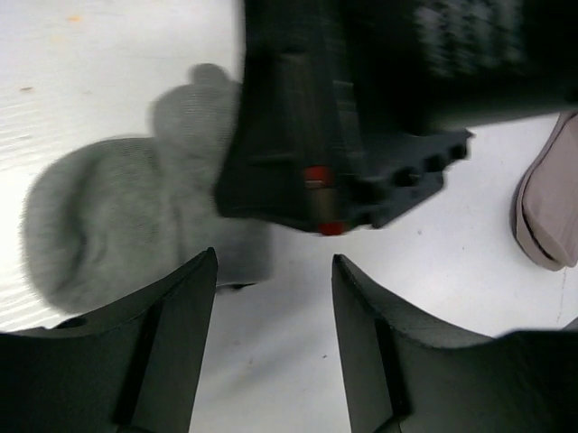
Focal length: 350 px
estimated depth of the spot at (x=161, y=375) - 8.8 cm.
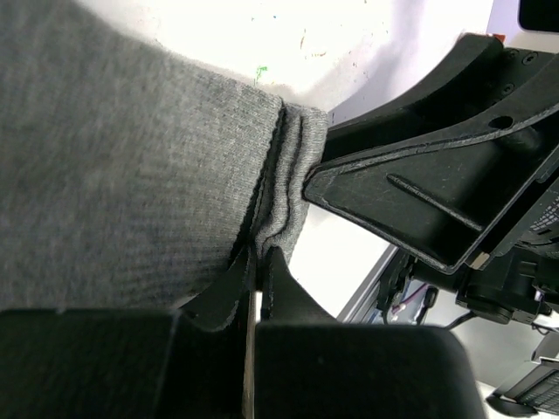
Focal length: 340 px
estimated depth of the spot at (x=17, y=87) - 7.0 cm.
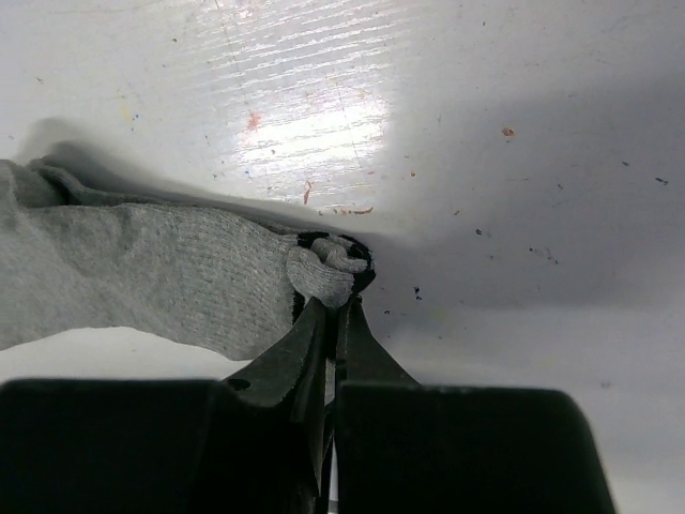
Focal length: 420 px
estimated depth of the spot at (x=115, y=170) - 15.7 cm.
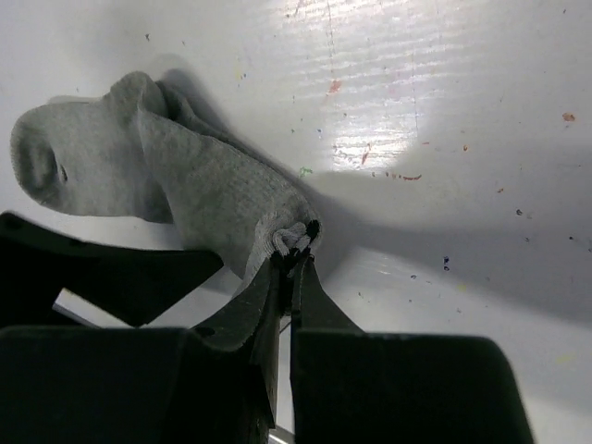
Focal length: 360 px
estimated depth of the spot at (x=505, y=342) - 14.1 cm.
